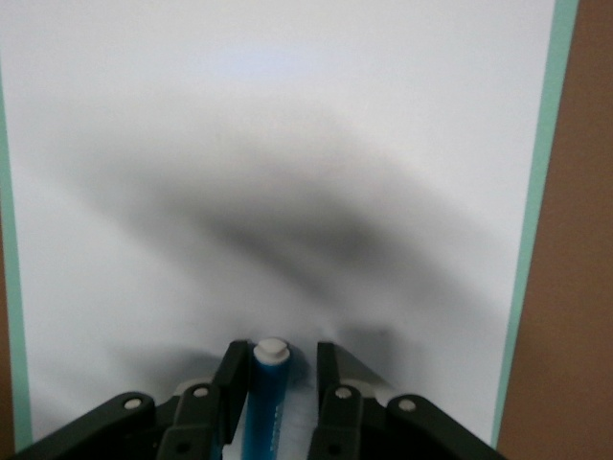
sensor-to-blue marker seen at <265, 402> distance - 0.152 m.
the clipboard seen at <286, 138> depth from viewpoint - 0.148 m.
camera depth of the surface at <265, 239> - 0.154 m.
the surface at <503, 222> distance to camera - 0.151 m.
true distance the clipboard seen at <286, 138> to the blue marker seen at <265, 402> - 0.108 m.
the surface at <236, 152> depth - 0.149 m.
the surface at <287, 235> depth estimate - 0.154 m.
